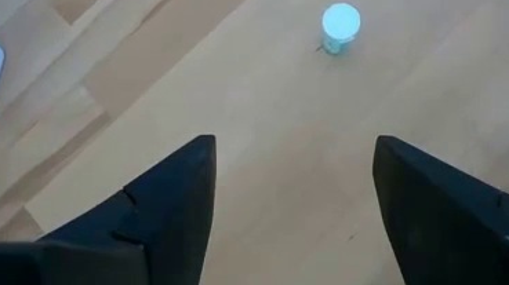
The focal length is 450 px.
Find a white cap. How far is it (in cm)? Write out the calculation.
Location: (340, 17)
Edges: (333, 39), (349, 5)
Apparent span = √((349 − 333)² + (39 − 5)²) = 38 px
Physical span ≈ 2.7 cm
Depth = focal length × physical span ÷ apparent span = 450 × 2.7 ÷ 38 = 32.0 cm
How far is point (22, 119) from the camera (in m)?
0.395
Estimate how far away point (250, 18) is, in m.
0.385
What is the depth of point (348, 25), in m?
0.314
